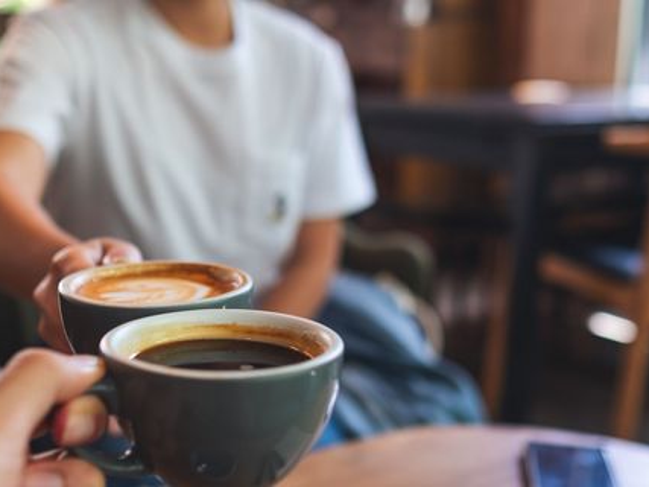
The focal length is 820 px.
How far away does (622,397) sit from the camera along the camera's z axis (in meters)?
2.08

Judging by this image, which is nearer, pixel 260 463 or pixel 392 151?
pixel 260 463

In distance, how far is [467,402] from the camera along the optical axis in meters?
1.23

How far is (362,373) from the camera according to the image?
1234 millimetres

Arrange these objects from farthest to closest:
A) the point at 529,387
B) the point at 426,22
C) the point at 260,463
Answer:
the point at 426,22 → the point at 529,387 → the point at 260,463

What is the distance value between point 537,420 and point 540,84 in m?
1.76

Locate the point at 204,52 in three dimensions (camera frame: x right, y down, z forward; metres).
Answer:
(-0.17, -0.28, 1.18)

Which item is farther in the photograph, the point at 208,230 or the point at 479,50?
the point at 479,50

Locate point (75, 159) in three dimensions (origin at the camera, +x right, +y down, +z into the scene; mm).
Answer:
(-352, -119, 1147)

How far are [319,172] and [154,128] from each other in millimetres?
303

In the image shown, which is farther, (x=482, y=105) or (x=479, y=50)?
(x=479, y=50)

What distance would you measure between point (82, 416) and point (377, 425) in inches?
32.5

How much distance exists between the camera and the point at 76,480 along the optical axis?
36 cm

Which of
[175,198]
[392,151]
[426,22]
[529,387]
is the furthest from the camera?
[426,22]

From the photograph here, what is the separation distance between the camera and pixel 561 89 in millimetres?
3330

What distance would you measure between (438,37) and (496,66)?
356 mm

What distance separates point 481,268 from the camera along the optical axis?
3.79 metres

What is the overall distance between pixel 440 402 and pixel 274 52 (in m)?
0.59

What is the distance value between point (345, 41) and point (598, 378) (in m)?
2.14

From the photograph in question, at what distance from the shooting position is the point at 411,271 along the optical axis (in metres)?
1.79

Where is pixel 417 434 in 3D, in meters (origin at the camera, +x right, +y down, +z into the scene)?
(0.10, 0.20, 0.87)

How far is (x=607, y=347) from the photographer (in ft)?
9.82

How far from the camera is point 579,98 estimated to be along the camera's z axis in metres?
2.83
